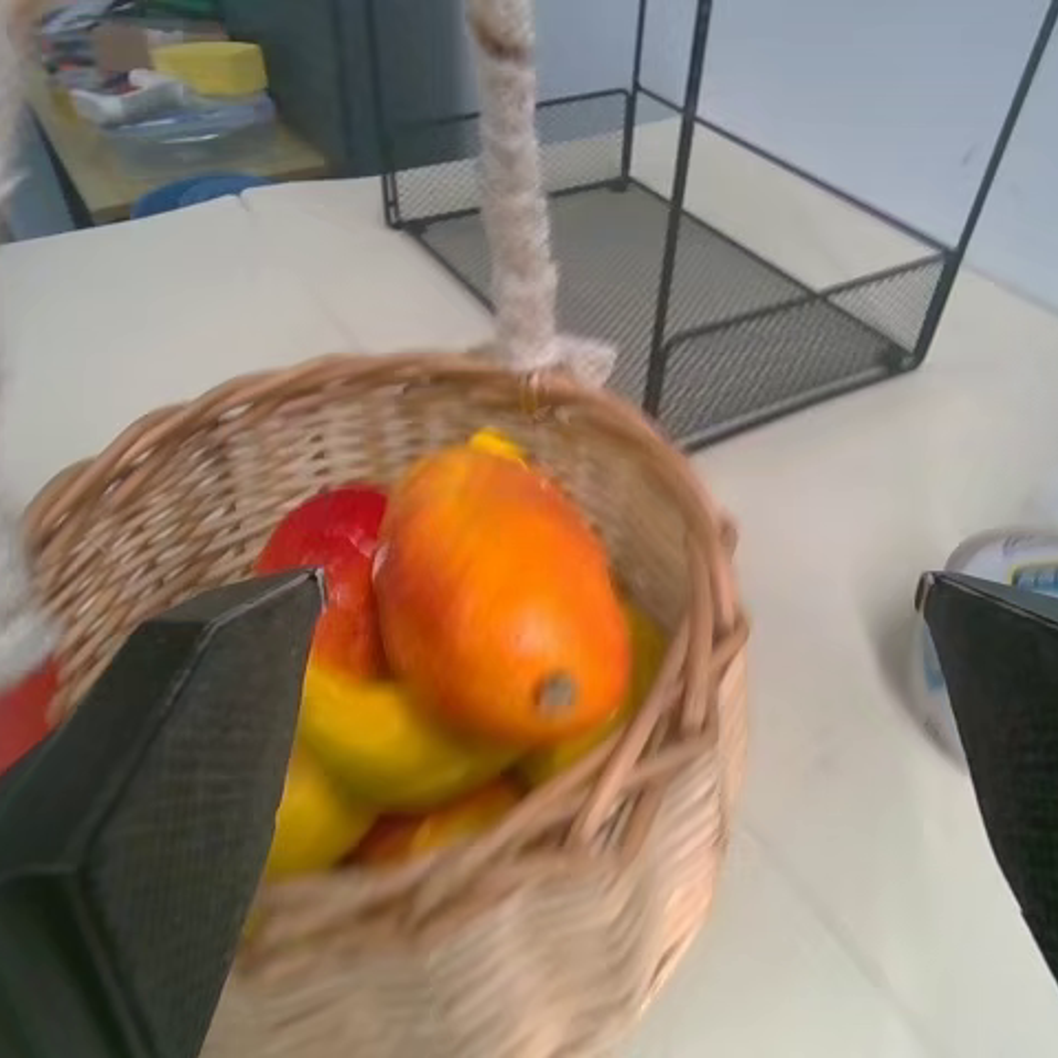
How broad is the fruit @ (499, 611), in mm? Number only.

55

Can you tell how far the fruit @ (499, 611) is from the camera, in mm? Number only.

184

